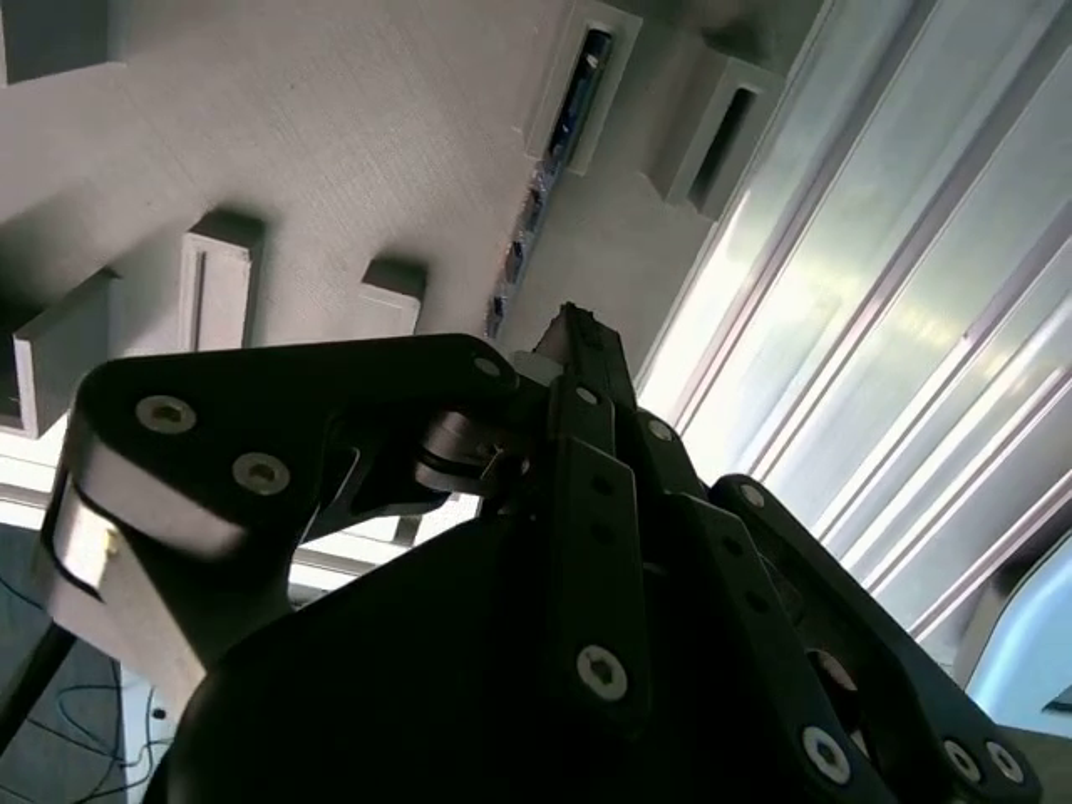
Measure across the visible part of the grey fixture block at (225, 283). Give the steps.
True size ≈ 1.9 cm
Edges: (182, 279), (253, 286)
Size in pixels = √((253 - 182)² + (286 - 279)²) = 71 px
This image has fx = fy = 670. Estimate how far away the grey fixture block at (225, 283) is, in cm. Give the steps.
Distance = focal length · true size / size in pixels = 670 · 1.9 / 71 = 17.9 cm
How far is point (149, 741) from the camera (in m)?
1.583
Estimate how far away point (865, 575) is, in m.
0.285
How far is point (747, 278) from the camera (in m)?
0.205
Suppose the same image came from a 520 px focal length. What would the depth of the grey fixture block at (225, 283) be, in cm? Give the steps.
Distance = focal length · true size / size in pixels = 520 · 1.9 / 71 = 13.9 cm
